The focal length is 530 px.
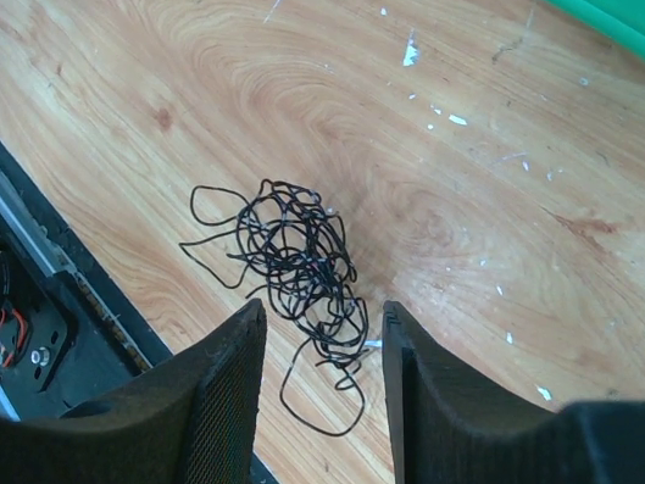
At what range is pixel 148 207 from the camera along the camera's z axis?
1.158ft

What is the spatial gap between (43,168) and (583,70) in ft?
1.28

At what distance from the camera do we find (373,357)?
259 millimetres

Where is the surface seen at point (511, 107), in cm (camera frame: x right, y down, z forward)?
(8.3, -5.9, 22.5)

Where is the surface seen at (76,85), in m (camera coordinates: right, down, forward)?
(-0.184, -0.117, 0.401)

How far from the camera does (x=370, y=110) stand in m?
0.26

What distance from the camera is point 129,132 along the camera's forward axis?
365mm

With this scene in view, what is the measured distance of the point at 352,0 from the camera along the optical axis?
27.1cm

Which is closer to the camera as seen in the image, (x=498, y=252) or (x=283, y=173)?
(x=498, y=252)

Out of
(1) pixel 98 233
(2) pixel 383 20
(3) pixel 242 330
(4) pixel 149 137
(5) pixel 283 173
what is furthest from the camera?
(1) pixel 98 233

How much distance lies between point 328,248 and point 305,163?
49 mm

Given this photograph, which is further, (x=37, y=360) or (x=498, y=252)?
(x=37, y=360)

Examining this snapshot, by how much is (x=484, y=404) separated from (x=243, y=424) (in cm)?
5.6

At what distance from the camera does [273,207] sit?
0.952ft

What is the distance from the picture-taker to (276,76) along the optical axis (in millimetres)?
297

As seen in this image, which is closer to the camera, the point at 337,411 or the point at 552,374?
the point at 552,374

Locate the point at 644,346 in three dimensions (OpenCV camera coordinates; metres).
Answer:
(0.125, 0.041, 0.195)

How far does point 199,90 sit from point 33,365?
248mm

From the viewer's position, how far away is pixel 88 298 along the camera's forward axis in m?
0.40

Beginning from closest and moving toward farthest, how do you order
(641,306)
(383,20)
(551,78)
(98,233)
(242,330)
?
(242,330) → (641,306) → (551,78) → (383,20) → (98,233)

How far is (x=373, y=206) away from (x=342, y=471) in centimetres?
13.6

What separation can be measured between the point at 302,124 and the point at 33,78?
277mm

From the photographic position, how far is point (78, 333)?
391 mm
